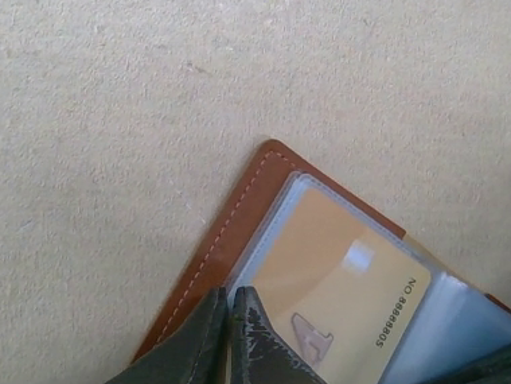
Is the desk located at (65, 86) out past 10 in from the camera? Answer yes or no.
no
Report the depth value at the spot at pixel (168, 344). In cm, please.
10 cm
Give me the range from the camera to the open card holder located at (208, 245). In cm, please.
16 cm
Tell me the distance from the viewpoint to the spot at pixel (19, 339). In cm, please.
14 cm
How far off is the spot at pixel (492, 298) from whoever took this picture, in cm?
20 cm
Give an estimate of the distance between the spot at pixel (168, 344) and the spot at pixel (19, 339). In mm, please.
60 mm
